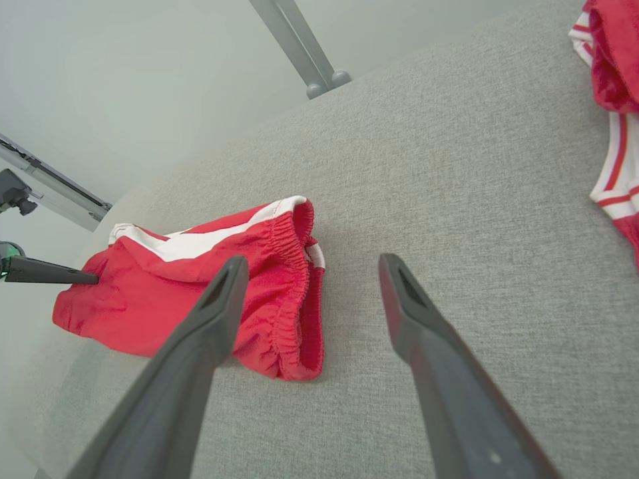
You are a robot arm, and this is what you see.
the surface at <566, 462> range from camera - 13.7 cm.
front-most of the surface at <179, 153>, the surface at <421, 247> - The surface at <421, 247>.
farther one between the surface at <602, 224> and the surface at <237, 390> - The surface at <237, 390>.
the surface at <201, 358> depth - 7.3 cm.
the surface at <318, 397> camera range - 20.5 cm.
